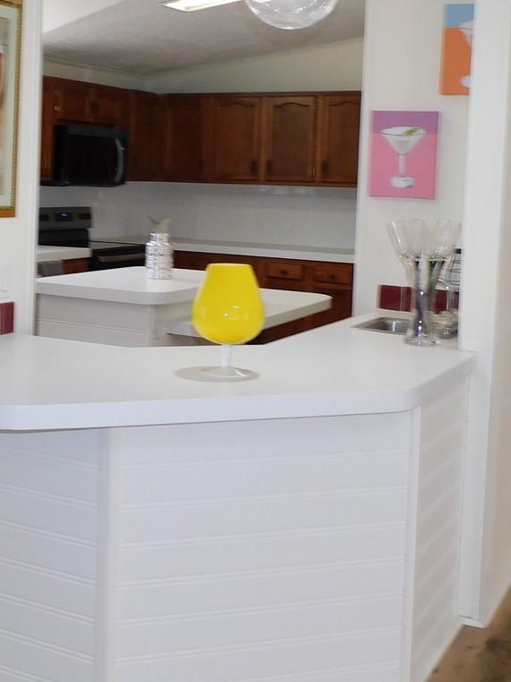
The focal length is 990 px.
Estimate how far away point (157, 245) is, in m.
5.10
